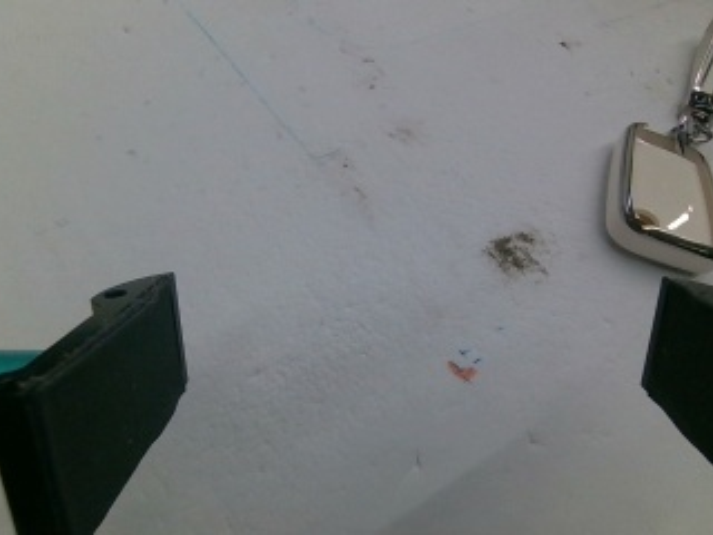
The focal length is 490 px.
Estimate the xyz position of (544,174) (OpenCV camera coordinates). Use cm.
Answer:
(8.1, -4.0, 20.6)

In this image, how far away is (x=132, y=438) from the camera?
0.073 metres

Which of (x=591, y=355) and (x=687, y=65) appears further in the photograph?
(x=687, y=65)

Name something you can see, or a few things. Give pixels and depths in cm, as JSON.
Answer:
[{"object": "white key fob", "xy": [667, 199], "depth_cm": 18.3}]

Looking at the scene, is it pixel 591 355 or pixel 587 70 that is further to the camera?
pixel 587 70

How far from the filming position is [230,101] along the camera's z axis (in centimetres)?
21.8

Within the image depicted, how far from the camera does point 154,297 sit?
8.2 centimetres

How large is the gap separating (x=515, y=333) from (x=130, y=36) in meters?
0.228

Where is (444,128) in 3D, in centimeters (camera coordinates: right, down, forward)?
(4.0, -6.3, 21.9)

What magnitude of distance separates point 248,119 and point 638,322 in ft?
0.574

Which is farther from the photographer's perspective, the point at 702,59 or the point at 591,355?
the point at 702,59

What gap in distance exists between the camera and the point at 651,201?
18.1 cm

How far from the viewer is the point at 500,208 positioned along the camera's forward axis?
0.636ft

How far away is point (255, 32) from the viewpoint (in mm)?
250

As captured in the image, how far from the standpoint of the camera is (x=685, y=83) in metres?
0.255

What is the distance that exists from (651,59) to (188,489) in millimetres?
307

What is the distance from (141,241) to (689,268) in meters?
0.200

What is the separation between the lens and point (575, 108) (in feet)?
0.770
